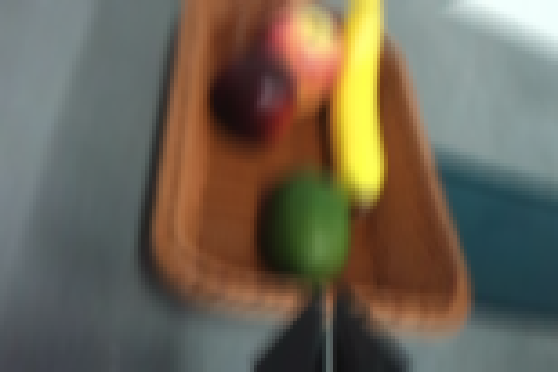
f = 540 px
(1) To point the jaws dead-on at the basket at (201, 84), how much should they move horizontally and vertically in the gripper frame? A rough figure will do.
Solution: Left 88 mm, up 2 mm.
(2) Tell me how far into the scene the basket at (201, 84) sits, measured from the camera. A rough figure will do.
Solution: 371 mm.
